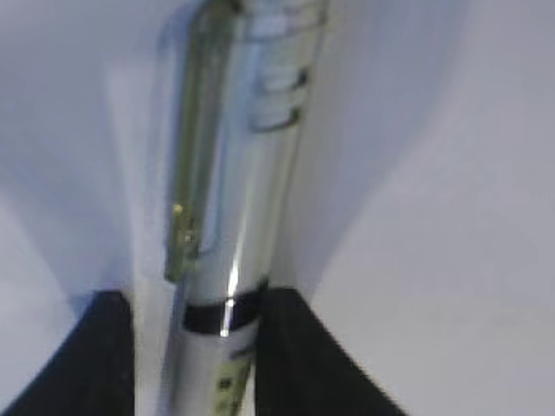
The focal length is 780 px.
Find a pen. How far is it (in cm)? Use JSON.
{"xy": [256, 32], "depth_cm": 9.3}
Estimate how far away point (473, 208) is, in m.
0.108
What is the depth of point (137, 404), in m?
0.124
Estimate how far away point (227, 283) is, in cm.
10.8
